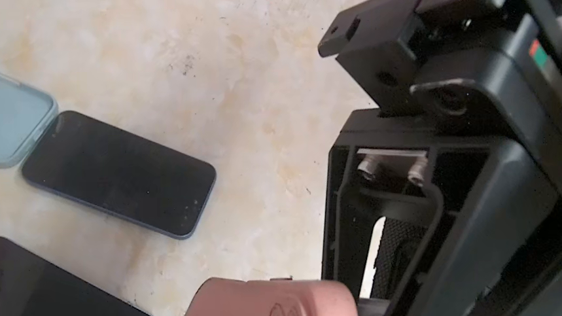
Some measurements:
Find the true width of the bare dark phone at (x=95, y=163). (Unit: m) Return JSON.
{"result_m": 0.070}
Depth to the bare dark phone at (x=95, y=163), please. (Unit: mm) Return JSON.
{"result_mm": 376}
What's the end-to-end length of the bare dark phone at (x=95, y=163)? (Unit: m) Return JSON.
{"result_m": 0.149}
